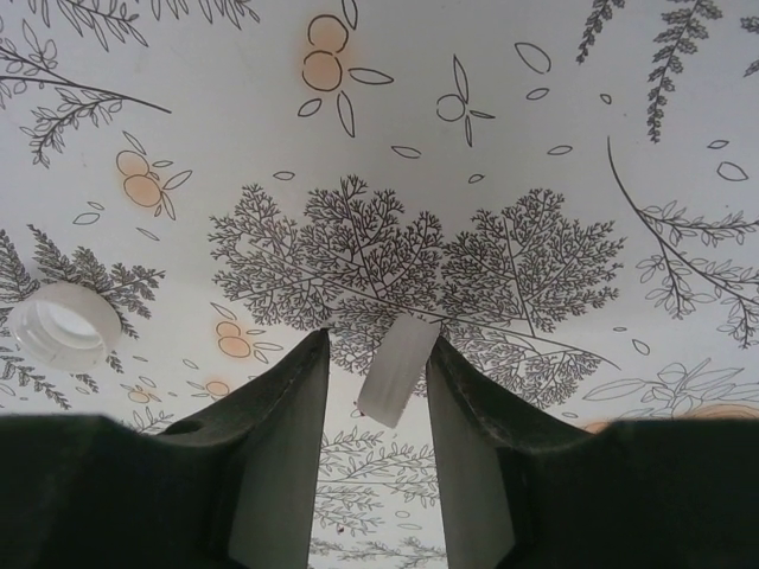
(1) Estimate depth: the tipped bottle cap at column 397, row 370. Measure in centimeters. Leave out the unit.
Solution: 13.7
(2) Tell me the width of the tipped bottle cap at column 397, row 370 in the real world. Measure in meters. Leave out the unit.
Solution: 0.015
